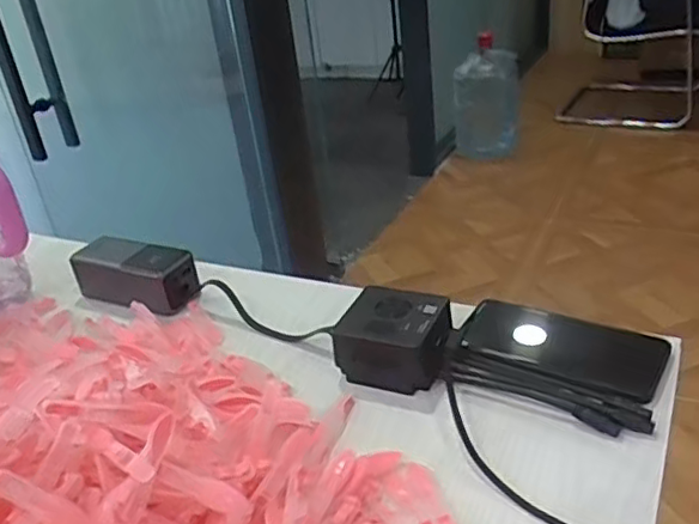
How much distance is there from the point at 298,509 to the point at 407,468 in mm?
91

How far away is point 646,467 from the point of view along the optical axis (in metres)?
0.440

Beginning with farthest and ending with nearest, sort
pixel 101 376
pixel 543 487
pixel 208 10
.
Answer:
1. pixel 208 10
2. pixel 101 376
3. pixel 543 487

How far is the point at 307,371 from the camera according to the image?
57.7 centimetres

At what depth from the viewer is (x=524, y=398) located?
0.515 m

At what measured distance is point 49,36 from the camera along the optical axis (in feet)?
6.314

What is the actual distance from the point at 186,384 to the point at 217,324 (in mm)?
161

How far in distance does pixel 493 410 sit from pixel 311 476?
6.05 inches

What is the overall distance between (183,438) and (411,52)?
1.925m

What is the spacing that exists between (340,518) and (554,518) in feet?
0.426

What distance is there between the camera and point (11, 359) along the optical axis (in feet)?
2.065

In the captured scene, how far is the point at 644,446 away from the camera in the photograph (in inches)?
18.15

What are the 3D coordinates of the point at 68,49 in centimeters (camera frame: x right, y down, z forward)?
(-79.7, -60.3, 195.7)

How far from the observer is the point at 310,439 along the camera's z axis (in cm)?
46.4

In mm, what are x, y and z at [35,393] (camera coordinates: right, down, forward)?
(-183, 76, 402)

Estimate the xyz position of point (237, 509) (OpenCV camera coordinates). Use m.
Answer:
(-0.063, 0.139, 0.389)

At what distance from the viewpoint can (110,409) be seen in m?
0.440

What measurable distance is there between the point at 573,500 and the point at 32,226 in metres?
2.119

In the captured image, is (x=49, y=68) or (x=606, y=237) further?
(x=606, y=237)

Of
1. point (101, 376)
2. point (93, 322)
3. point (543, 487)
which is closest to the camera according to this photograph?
point (543, 487)

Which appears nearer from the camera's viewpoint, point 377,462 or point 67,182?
point 377,462

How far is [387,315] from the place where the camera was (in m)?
0.551

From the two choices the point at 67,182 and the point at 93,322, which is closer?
the point at 93,322
